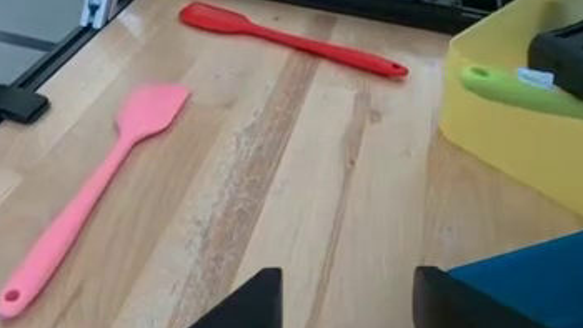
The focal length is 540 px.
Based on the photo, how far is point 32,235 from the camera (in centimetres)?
28.8

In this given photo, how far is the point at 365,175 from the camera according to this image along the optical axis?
34.8 cm

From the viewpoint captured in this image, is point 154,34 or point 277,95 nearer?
point 277,95

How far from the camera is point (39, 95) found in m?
0.370

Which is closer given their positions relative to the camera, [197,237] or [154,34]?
[197,237]

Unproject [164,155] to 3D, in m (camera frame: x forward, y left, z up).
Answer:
(0.346, 0.081, 0.005)

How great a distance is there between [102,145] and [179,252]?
105mm

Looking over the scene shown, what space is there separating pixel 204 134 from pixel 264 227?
93 mm

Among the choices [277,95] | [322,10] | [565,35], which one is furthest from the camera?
[322,10]

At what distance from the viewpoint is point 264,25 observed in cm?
48.9

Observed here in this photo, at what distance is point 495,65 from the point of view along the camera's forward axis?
0.399 metres

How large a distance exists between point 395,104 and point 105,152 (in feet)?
0.699

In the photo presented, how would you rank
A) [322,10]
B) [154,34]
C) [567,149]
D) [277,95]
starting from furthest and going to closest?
[322,10]
[154,34]
[277,95]
[567,149]

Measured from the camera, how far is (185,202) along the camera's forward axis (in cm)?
31.6

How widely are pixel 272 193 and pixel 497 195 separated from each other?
14.5 cm

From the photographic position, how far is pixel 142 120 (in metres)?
0.365

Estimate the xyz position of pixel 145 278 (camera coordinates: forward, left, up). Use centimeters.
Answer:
(27.2, 7.4, -5.9)

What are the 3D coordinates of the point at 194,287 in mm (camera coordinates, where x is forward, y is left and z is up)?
(271, 50, -63)

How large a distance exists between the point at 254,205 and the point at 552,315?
170 mm

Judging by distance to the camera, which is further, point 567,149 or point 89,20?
point 89,20

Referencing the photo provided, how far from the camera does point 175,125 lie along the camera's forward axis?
37.0 cm

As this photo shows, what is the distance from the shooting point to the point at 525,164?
1.147 ft

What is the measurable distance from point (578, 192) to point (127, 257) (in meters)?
0.271
